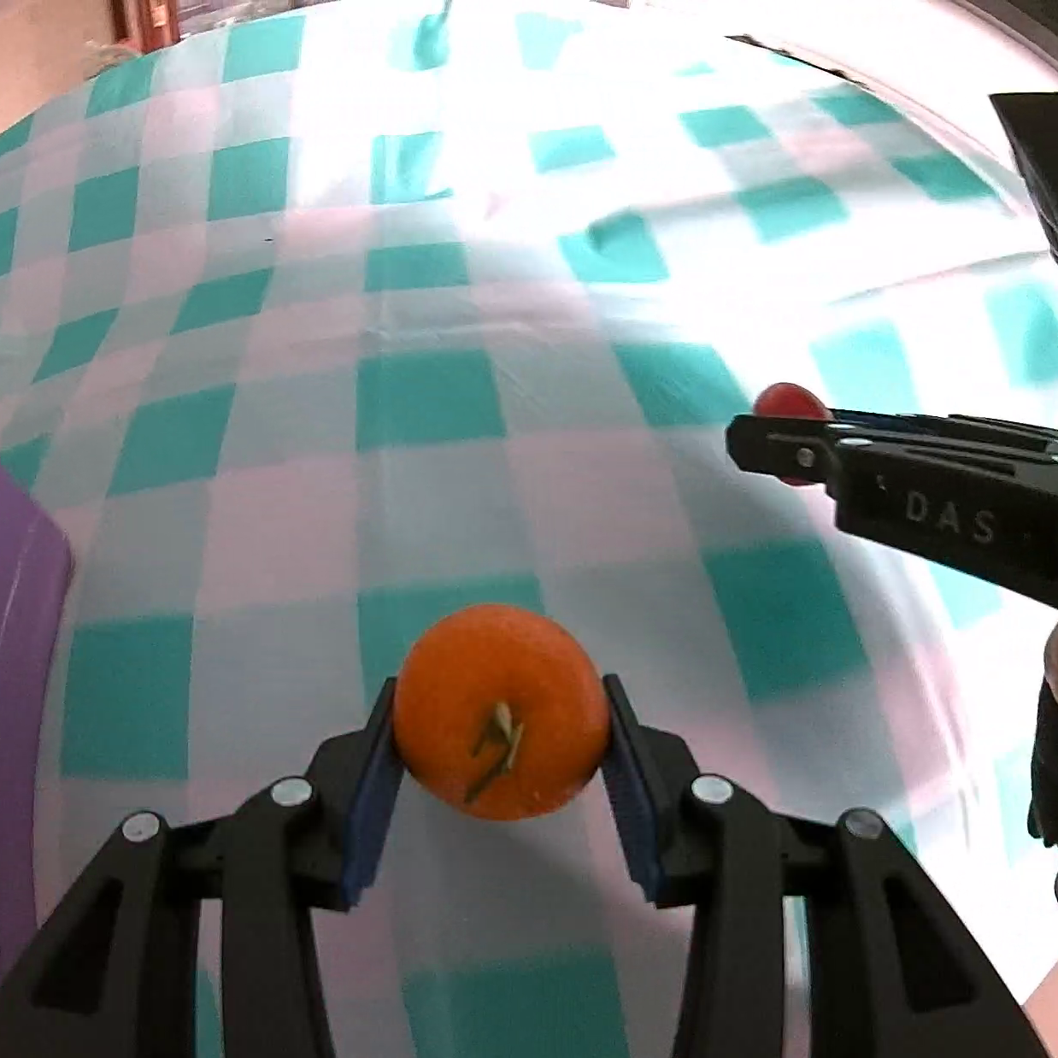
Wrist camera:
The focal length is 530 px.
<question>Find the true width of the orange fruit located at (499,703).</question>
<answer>4.1cm.</answer>
